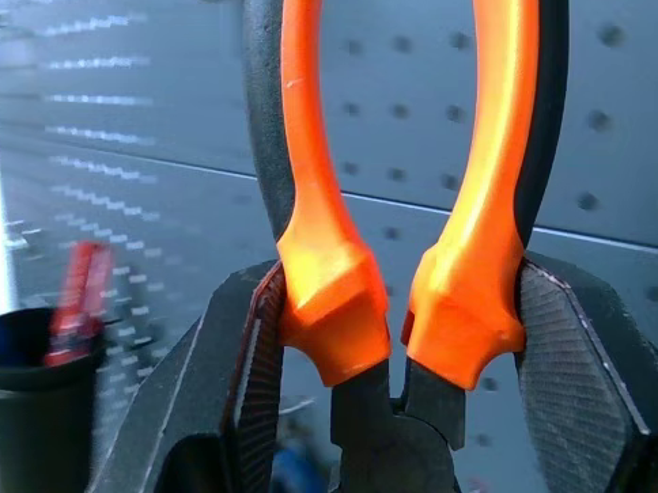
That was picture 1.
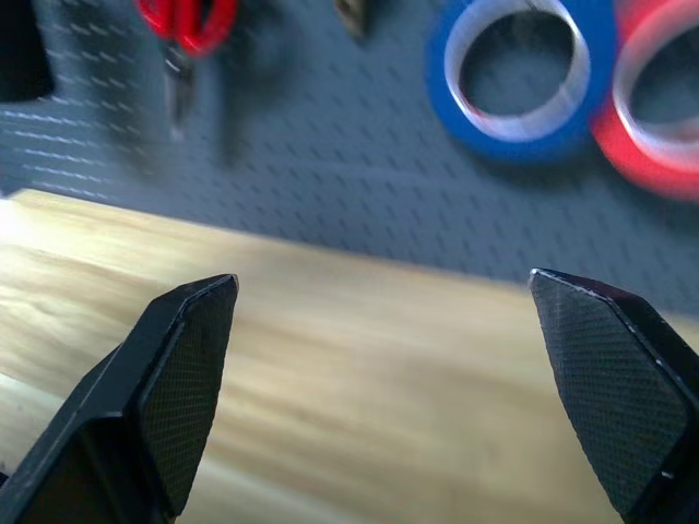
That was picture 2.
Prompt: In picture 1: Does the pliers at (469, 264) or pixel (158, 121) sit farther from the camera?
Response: Pixel (158, 121) is further.

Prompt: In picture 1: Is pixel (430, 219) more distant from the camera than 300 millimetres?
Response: no

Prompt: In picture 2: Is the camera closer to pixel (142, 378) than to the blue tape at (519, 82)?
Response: yes

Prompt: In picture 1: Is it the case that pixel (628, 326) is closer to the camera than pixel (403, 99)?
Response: yes

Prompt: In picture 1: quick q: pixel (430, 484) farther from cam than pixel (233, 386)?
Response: yes

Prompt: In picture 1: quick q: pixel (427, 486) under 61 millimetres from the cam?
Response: no

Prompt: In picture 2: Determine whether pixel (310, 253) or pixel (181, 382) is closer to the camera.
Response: Pixel (181, 382), I think.

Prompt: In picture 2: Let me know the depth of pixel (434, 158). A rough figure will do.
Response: 359 millimetres.

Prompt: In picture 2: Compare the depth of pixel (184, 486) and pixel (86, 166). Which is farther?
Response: That would be pixel (86, 166).

